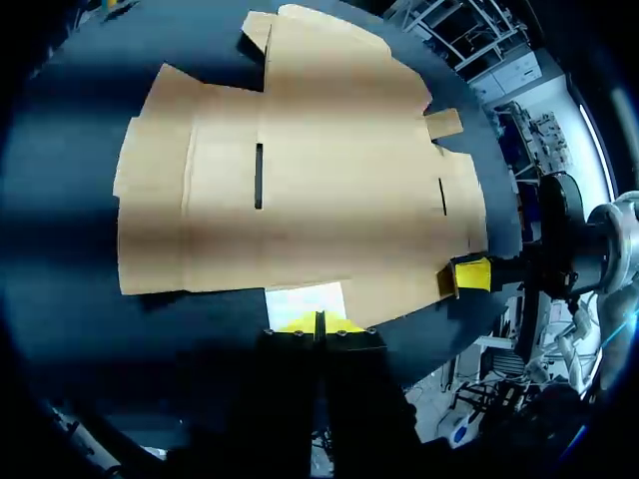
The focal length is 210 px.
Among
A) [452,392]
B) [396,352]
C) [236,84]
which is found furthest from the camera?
[452,392]

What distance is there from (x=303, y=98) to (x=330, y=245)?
119 mm

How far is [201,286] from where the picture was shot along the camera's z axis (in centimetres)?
10.0

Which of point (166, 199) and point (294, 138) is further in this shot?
point (294, 138)

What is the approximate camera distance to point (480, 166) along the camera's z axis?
288 millimetres

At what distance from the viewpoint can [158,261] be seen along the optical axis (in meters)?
0.09

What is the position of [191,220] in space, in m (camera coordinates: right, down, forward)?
(-0.073, -0.008, 0.103)

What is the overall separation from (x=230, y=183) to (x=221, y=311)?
0.07 meters

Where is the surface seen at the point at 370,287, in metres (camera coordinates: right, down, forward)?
(0.035, 0.038, 0.143)

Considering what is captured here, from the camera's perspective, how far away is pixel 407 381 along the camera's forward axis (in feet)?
0.49

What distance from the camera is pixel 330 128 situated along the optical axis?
0.492 feet

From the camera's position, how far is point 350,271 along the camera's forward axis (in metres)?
0.14

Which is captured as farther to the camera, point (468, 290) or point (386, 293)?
point (468, 290)

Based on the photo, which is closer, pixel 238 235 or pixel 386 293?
pixel 238 235

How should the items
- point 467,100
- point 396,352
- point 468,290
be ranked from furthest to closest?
point 467,100, point 468,290, point 396,352

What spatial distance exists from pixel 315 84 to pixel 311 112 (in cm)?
3.8

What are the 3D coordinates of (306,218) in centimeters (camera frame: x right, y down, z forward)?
(-0.9, -1.0, 13.1)

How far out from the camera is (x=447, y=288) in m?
0.18

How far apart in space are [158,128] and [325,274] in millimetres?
152

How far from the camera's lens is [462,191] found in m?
0.22

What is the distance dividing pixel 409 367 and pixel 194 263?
19.3cm

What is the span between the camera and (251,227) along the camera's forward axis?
0.382 ft
